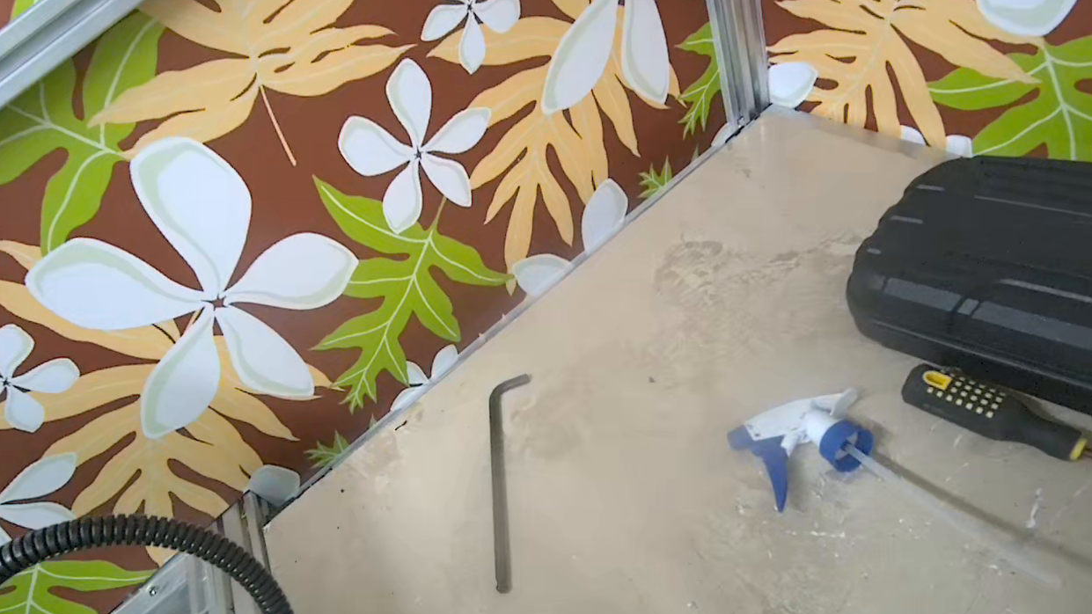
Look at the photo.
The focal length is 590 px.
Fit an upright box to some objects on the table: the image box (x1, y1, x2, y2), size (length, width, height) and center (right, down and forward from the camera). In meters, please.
1. spray bottle nozzle: [728, 389, 874, 511], [0.086, 0.061, 0.029], [0.184, 0.091, 0.423] m

